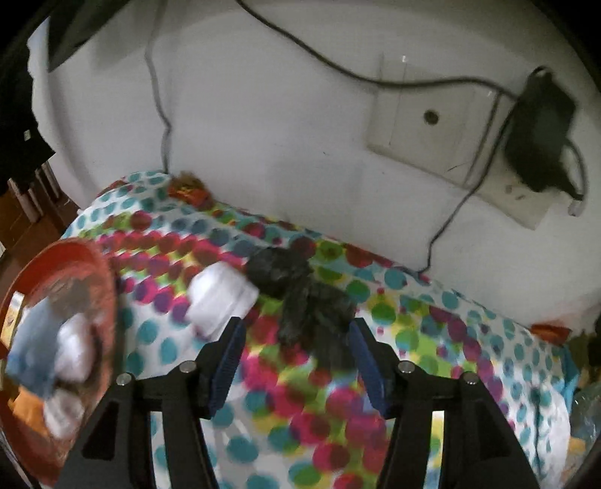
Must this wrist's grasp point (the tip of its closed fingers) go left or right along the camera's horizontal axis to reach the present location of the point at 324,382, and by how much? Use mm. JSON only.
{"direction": "right", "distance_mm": 21}

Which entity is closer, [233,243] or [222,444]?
[222,444]

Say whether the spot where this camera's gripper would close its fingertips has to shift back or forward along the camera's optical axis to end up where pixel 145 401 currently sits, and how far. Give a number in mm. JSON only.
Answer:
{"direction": "back", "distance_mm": 72}

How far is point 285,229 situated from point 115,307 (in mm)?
196

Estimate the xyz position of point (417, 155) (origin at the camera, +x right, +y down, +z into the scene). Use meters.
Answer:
(0.091, -0.078, 0.144)

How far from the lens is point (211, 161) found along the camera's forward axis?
0.834ft

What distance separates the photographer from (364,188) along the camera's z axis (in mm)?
194

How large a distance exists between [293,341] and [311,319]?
20mm

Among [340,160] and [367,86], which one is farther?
[340,160]

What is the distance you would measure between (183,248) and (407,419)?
0.255m

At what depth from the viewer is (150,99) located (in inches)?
8.29

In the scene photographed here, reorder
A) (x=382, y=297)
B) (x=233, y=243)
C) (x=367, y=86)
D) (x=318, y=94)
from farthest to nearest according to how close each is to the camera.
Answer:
(x=233, y=243)
(x=382, y=297)
(x=318, y=94)
(x=367, y=86)

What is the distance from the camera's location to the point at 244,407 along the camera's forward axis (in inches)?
5.81

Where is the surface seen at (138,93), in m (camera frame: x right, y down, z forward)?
(-0.229, -0.241, 0.209)

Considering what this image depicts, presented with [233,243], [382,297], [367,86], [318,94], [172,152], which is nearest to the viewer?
[367,86]

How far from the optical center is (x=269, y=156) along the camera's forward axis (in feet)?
0.706

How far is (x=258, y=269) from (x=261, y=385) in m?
0.094

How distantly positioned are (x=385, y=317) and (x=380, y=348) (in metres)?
0.122

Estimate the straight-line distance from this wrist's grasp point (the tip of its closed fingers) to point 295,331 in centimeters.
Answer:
2.5

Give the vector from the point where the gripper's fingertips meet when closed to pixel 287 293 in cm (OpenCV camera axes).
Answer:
(-0.7, -1.2, 4.1)

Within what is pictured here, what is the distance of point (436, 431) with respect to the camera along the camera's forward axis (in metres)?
0.128

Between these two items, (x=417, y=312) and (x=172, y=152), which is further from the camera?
(x=172, y=152)

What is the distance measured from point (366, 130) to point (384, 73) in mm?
51

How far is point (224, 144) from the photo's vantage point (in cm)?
22.7

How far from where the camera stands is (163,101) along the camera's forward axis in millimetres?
208

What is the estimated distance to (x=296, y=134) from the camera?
18.4 centimetres

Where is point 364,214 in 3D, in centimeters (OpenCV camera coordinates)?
(6.6, -4.4, 21.4)
